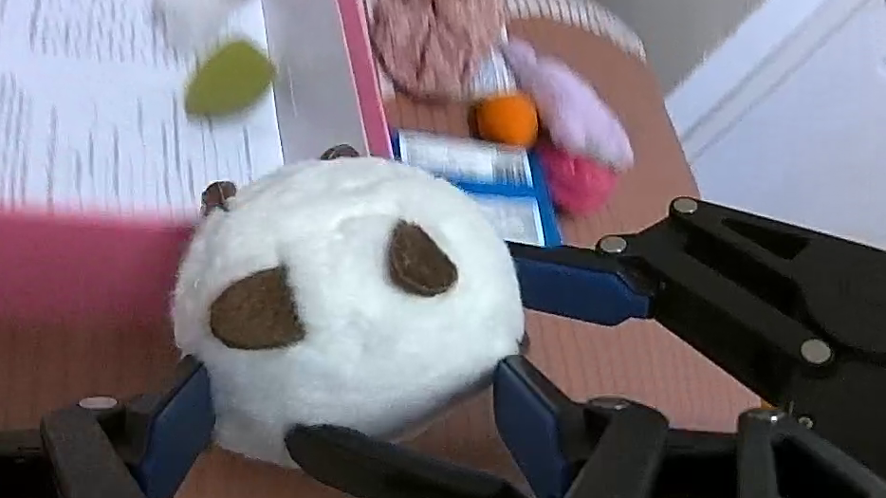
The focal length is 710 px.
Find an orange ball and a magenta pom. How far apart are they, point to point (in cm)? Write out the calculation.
Orange ball: pixel (507, 119), depth ≈ 44.1 cm
Magenta pom: pixel (581, 179), depth ≈ 43.6 cm
Gap across the image ≈ 6.1 cm
Depth gap = 44.1 − 43.6 = 0.5 cm
Distance = √(gap across the image² + depth gap²) = √(6.1² + 0.5²) = 6.1 cm
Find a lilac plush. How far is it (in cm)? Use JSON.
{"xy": [572, 103], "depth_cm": 44.0}
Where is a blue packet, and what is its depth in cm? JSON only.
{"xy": [477, 170], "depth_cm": 42.2}
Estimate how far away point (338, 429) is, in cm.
14.4
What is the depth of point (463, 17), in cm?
44.5
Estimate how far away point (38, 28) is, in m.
0.367
